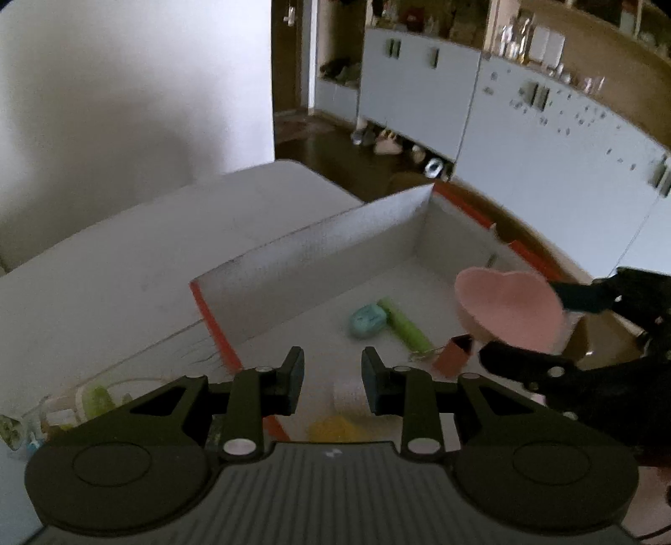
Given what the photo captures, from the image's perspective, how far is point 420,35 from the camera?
4.743ft

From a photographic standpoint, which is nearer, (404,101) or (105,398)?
(105,398)

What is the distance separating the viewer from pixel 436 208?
309mm

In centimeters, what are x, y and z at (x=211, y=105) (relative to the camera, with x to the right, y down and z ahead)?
(-44.6, -65.4, 91.0)

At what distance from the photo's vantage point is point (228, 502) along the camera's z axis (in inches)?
1.66

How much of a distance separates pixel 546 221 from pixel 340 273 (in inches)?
67.95

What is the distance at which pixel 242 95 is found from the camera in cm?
96.0

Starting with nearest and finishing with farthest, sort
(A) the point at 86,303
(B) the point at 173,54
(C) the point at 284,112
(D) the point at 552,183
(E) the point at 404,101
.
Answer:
(A) the point at 86,303 < (B) the point at 173,54 < (D) the point at 552,183 < (E) the point at 404,101 < (C) the point at 284,112

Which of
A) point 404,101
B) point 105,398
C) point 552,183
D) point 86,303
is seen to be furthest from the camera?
point 404,101

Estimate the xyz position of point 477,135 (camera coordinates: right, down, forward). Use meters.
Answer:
(0.870, -0.906, 1.556)

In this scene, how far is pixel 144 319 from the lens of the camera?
30.2 cm

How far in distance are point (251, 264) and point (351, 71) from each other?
269.7 centimetres

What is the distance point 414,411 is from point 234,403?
0.049m

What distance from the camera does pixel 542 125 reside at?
1190 millimetres

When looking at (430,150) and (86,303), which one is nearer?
(86,303)

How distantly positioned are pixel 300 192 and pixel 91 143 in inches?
33.91

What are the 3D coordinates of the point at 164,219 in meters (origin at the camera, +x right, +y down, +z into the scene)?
(-0.263, -0.102, 0.416)

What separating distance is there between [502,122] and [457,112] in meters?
0.313

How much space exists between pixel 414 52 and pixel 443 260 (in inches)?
77.78

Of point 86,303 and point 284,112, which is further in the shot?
point 284,112

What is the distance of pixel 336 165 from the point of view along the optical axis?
2.062 m

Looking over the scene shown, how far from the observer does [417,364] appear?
0.916 ft

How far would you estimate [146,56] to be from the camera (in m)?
0.637
